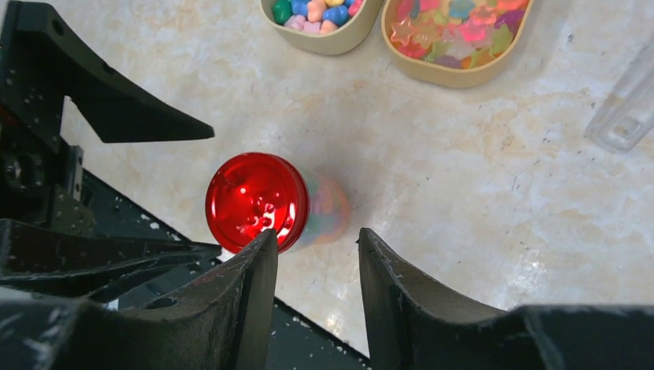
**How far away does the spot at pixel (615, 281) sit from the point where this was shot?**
9.6 in.

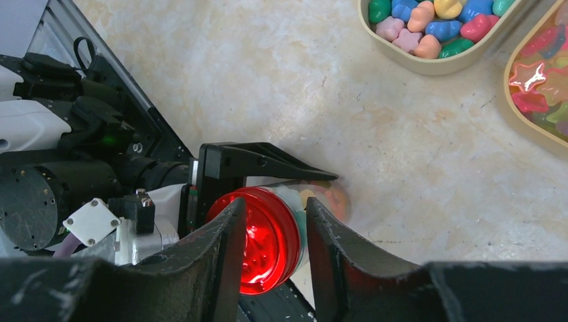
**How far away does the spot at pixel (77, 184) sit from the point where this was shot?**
7.5 in.

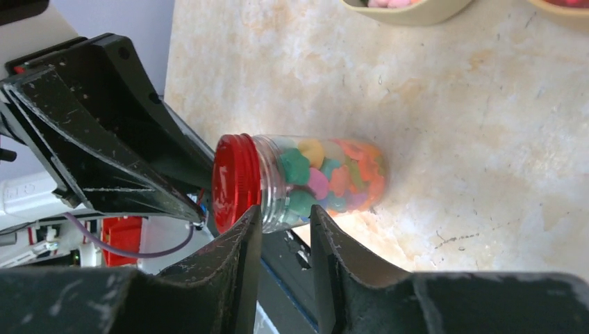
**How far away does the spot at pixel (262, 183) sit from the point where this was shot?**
6.5 in.

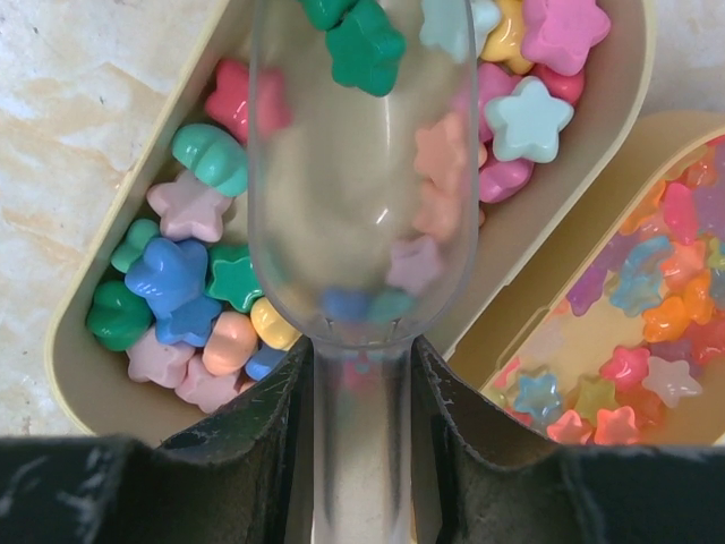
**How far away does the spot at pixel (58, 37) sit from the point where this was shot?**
5.6 in.

